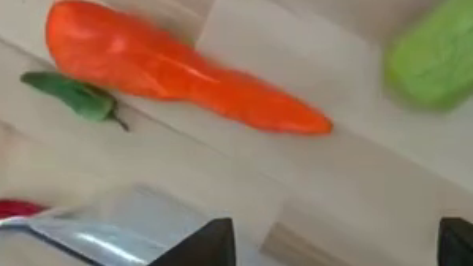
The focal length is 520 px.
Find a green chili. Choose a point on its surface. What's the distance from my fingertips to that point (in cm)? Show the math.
Where the fingertips would meet: pixel (339, 243), depth ≈ 10.9 cm
Green chili: pixel (70, 97), depth ≈ 27.1 cm
Forward = object depth - fingertip depth = 27.1 - 10.9 = 16.2 cm
Right of the fingertips ≈ -12.6 cm
Down from the fingertips ≈ -4.9 cm
Total distance = √(forward² + right² + down²) = √(16.2² + (-12.6)² + (-4.9)²) = 21.1 cm
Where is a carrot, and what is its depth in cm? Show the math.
Location: (179, 68)
Edges: (46, 27), (332, 122)
Apparent size = √((332 - 46)² + (122 - 27)²) = 301 px
Real size ≈ 14.2 cm
Depth = focal length · real size / apparent size = 520 · 14.2 / 301 = 24.5 cm
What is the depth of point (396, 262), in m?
0.28
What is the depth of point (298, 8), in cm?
25.6
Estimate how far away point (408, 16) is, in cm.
25.1
